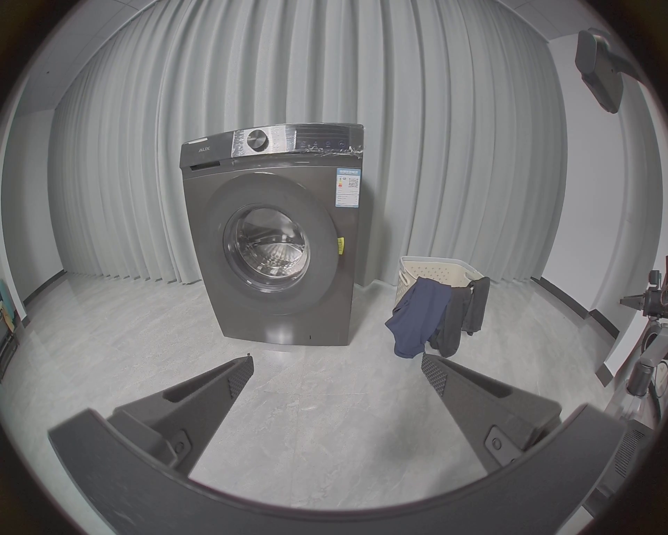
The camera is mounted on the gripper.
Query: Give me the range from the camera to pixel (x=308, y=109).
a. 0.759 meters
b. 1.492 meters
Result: a
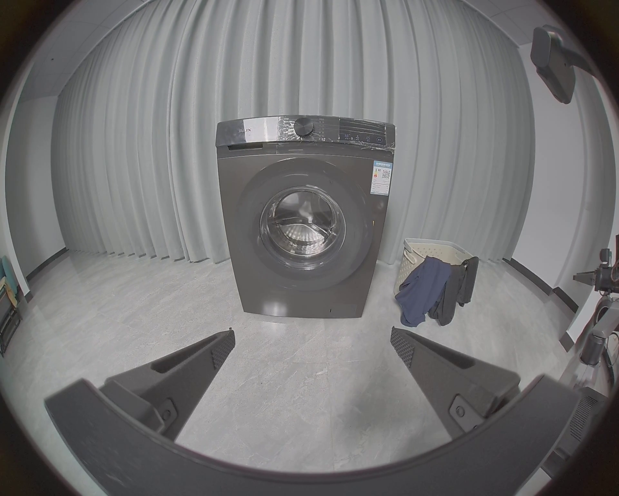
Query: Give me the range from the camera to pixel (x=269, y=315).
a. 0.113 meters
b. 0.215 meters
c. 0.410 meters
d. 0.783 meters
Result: d
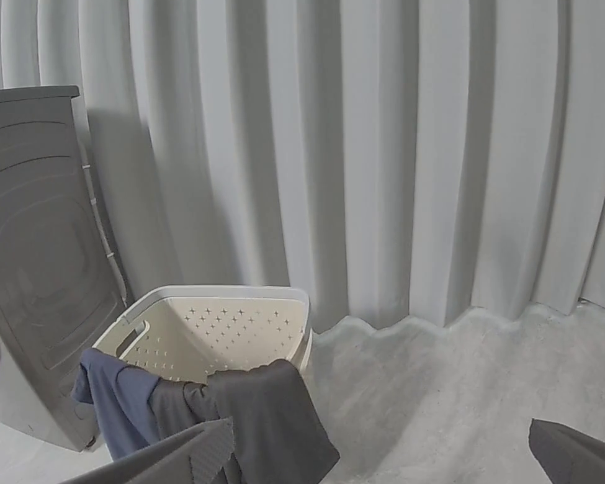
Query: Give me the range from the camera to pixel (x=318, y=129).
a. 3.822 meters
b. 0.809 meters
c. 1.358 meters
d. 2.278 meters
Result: b
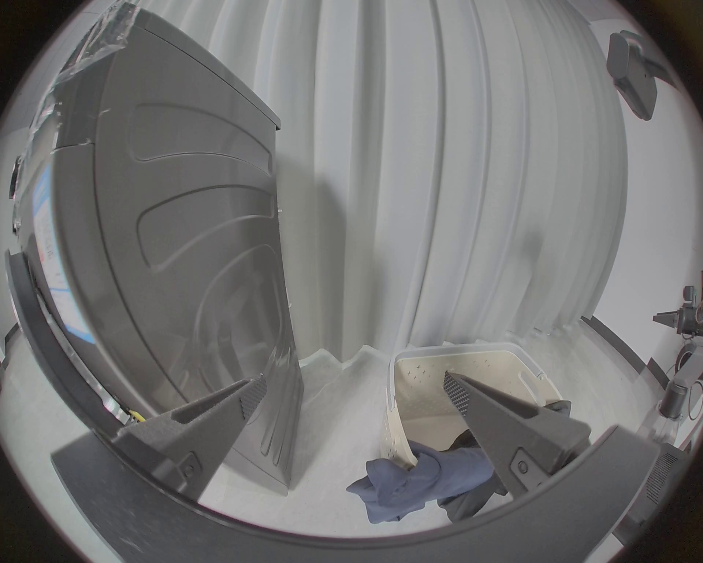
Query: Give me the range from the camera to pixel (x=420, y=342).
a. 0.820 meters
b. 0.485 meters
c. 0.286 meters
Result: a
